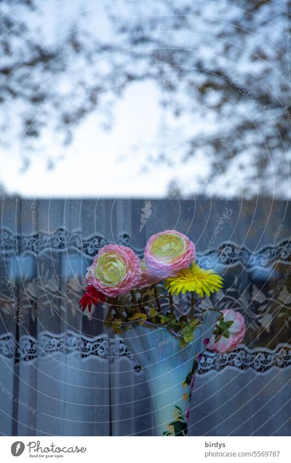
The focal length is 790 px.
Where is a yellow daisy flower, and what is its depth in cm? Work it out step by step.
Pixel: (194, 281)
Edges: (165, 282), (222, 279)
Size in pixels = sqrt((222 - 165)^2 + (282 - 279)^2) = 57 px
Actual size: about 8.7 cm
Distance from the camera = focal length * actual size / size in pixels = 790 * 8.7 / 57 = 120.6 cm
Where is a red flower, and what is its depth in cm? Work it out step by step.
Pixel: (91, 298)
Edges: (81, 305), (99, 292)
Size in pixels = sqrt((99 - 81)^2 + (305 - 292)^2) = 22 px
Actual size: about 3.4 cm
Distance from the camera = focal length * actual size / size in pixels = 790 * 3.4 / 22 = 122.1 cm
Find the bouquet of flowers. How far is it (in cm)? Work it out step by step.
Pixel: (155, 286)
Edges: (91, 266), (243, 322)
Size in pixels = sqrt((243 - 91)^2 + (322 - 266)^2) = 162 px
Actual size: about 24.7 cm
Distance from the camera = focal length * actual size / size in pixels = 790 * 24.7 / 162 = 120.5 cm
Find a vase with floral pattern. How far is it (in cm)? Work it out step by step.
Pixel: (169, 368)
Edges: (165, 326), (171, 434)
Size in pixels = sqrt((171 - 165)^2 + (434 - 326)^2) = 108 px
Actual size: about 16.3 cm
Distance from the camera = focal length * actual size / size in pixels = 790 * 16.3 / 108 = 119.2 cm
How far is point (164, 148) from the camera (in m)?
1.537
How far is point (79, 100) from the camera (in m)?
1.534
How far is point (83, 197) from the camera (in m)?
1.577
